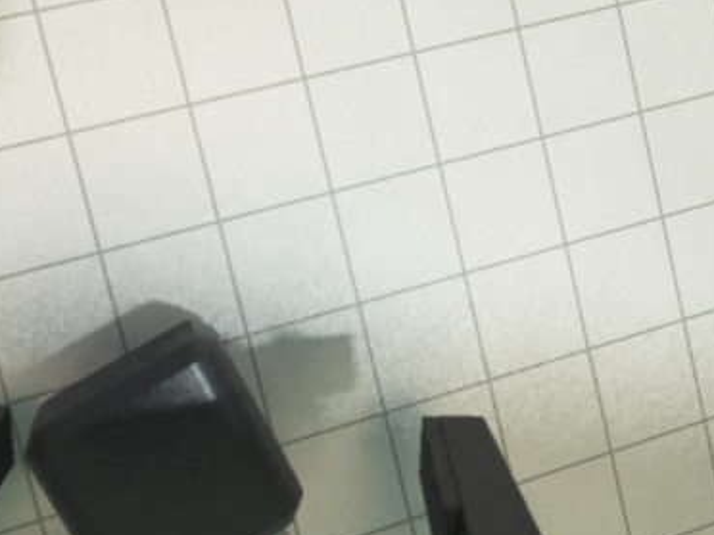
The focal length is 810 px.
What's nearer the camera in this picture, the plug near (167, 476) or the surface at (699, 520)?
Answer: The plug near (167, 476)
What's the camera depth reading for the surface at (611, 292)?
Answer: 6.7 in
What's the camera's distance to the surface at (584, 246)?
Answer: 6.6 in
